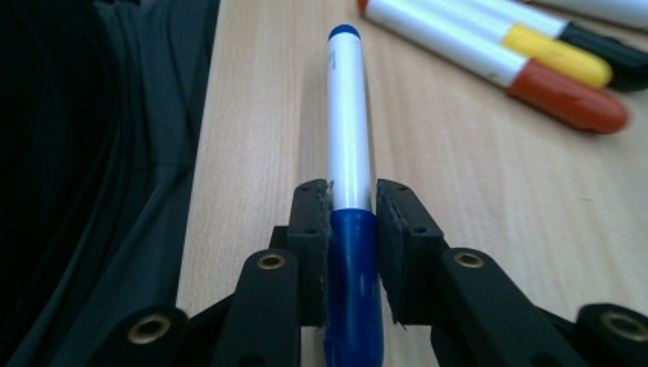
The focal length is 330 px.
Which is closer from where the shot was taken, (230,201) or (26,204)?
(230,201)

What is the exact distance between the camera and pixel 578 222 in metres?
0.129

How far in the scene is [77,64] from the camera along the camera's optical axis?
0.670 ft

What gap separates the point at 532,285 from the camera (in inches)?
4.69

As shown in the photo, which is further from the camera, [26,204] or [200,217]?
[26,204]

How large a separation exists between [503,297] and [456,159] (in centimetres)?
9.3

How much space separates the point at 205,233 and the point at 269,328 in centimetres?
8.5

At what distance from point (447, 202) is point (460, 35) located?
0.270 ft

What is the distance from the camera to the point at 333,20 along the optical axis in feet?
0.592

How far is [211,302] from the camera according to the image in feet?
0.376

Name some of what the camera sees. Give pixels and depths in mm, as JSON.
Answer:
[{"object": "marker", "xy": [350, 176], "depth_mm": 104}]

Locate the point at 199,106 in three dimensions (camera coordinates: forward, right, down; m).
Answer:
(0.246, -0.092, -0.058)

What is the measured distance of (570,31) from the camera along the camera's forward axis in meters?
0.154

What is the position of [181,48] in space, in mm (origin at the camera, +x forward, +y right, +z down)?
(264, -113, -108)

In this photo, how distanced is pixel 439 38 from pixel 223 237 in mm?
134

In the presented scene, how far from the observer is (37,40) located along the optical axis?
0.589 feet

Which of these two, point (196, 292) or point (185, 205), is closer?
point (196, 292)

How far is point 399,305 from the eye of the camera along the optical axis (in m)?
0.076
